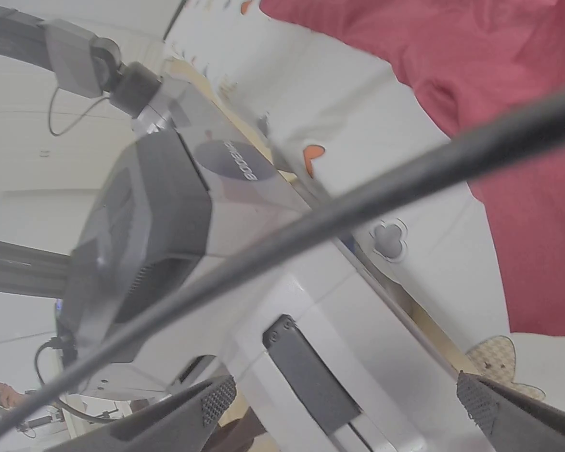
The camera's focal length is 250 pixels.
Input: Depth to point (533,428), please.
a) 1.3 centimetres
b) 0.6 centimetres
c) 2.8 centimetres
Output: c
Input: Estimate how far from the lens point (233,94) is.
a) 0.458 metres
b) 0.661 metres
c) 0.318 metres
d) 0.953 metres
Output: a
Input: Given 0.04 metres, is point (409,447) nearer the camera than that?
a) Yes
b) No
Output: b
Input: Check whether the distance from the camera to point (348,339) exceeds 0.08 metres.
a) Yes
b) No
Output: a
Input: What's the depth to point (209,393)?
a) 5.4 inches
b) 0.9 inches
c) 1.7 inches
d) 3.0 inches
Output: d
